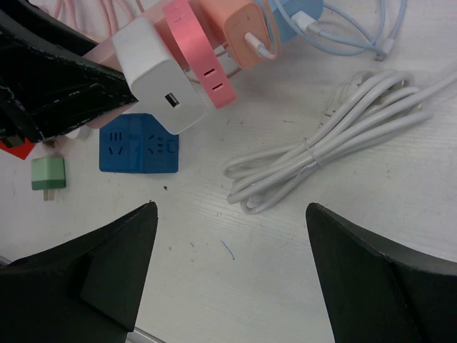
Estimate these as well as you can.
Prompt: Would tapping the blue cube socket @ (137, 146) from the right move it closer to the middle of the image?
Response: no

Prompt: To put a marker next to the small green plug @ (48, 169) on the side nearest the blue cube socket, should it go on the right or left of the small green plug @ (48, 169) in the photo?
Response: right

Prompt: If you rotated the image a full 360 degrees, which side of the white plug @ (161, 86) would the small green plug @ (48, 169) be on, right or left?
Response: left

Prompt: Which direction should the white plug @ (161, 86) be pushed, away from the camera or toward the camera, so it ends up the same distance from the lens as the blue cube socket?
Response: away from the camera

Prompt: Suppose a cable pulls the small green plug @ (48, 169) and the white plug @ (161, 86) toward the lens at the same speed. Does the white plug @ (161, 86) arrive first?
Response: yes

